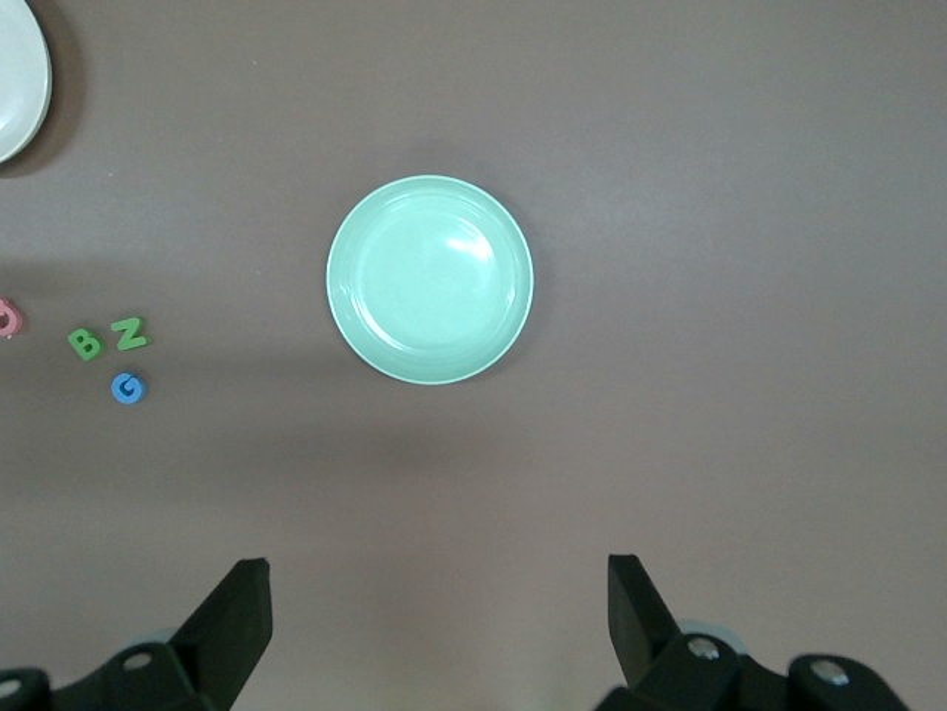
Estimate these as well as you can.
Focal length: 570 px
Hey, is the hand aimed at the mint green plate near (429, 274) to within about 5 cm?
no
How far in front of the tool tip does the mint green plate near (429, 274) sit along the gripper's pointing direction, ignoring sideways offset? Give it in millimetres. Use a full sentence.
For the fingertips to be even with the mint green plate near (429, 274), the arm must advance 416 mm.
